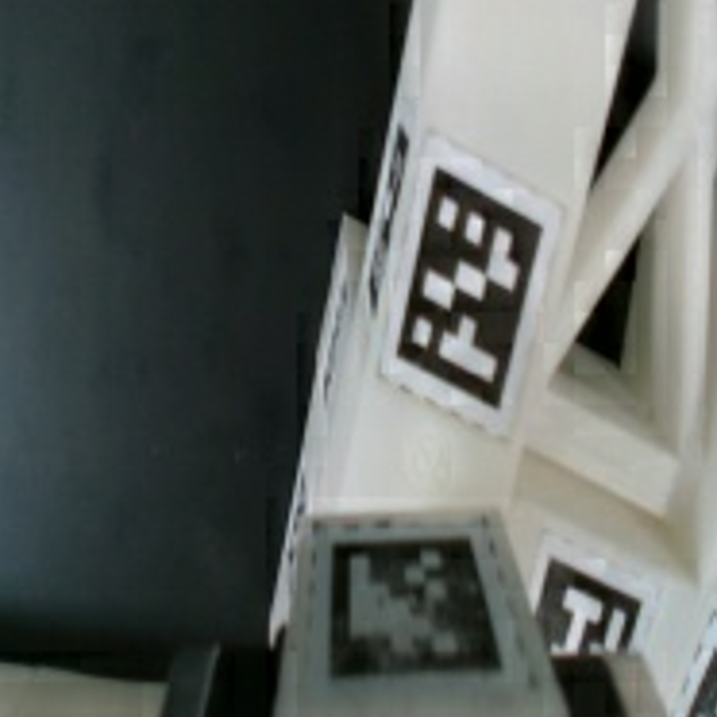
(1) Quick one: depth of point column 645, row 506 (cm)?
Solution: Point column 645, row 506 sits about 12.2 cm away.
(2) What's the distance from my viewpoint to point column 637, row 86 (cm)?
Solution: 19.7 cm from the camera.
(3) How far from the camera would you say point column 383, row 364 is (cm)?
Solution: Close to 10.6 cm.
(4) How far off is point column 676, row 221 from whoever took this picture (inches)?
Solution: Estimated at 4.6 in.
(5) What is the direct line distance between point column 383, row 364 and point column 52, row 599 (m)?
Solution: Estimated: 0.170 m.
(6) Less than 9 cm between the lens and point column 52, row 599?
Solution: no
